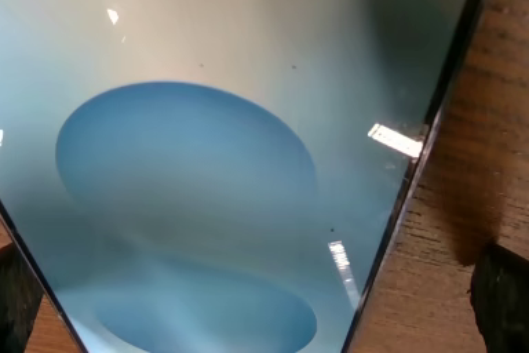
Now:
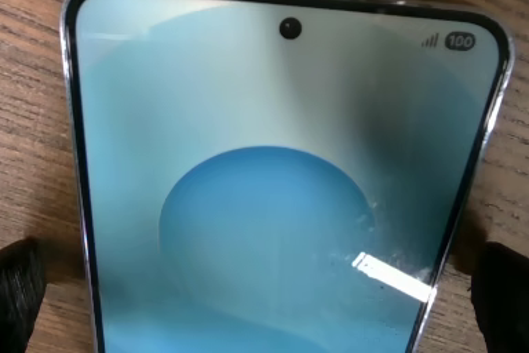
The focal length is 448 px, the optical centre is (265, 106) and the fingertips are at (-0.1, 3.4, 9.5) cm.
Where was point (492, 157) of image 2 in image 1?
[513, 75]
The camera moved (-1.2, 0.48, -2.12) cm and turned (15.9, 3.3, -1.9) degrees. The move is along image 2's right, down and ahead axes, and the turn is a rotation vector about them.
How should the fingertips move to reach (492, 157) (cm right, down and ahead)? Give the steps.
Same point in image 1: (513, 75)
Lens distortion: small
Corrected for the turn = (513, 75) rotated by (-15.9, -3.3, 1.9) degrees = (484, 208)
Shift in y = 208 − 157 = 51 px
Pixels from centre = 208 − 106 = 102 px
Depth = (focal length × move down − pixels from centre × move ahead) / shift = (448 × 0.48 − 102 × (-2.12)) / 51 = (215.04 − (-216.24)) / 51 = 431.28 / 51 = 8.5 cm
Right of the camera = (x − centre x) × depth / focal length = (492 − 265) × 8.5 / 448 = 4.3 cm
Down from the camera = (y − centre y) × depth / focal length = (157 − 106) × 8.5 / 448 = 1.0 cm
Offset = (right, down, depth) − fingertips = (4.3, 1.0, 8.5) − (-0.1, 3.4, 9.5) = (4.4, -2.4, -1.0) cm
Is that point where the fingertips would close? no
